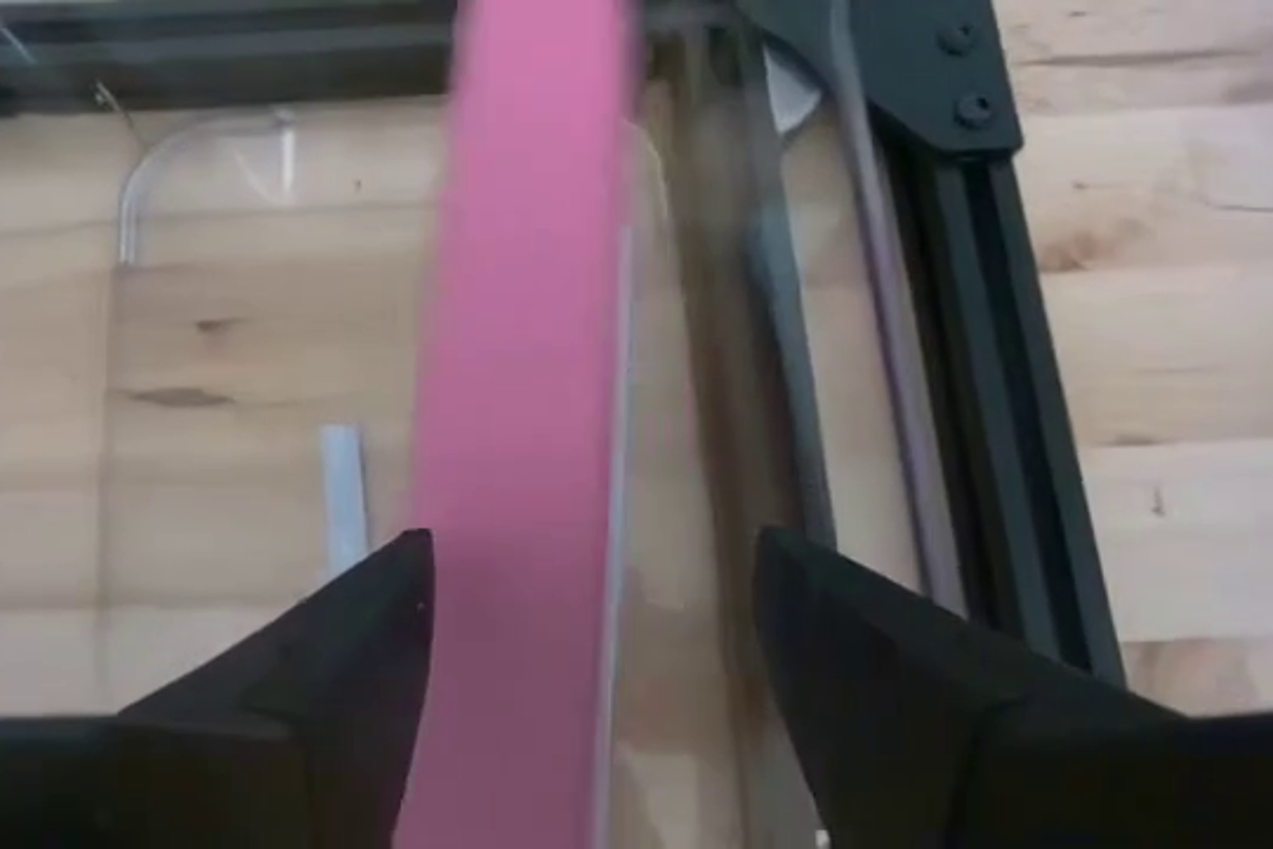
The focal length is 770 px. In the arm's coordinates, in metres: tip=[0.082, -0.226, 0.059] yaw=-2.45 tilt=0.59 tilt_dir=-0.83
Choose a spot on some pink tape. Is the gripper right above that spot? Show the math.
Pink tape: at (522, 402)
Where the gripper would land: (596, 564)
Offset right in the image ≈ -0.012 m
Offset up in the image ≈ 0.027 m
Image right, in the arm's axes = (cos(yaw), sin(yaw)) = (cos(-2.45), sin(-2.45)) = (-0.770, -0.638)
Image up, in the arm's axes = (-sin(yaw), cos(yaw)) = (0.638, -0.770)
Move = offset right · image right + offset up · image up = -0.012 · (-0.770, -0.638) + 0.027 · (0.638, -0.770) = (0.026, -0.013) m
Goal = tip + move = (0.082, -0.226) + (0.026, -0.013) = (0.108, -0.239) m
Distance to move = √(0.026² + (-0.013)²) = 0.029 m
Lined up (within 0.02 m)? 0.029 ≥ 0.02, so no
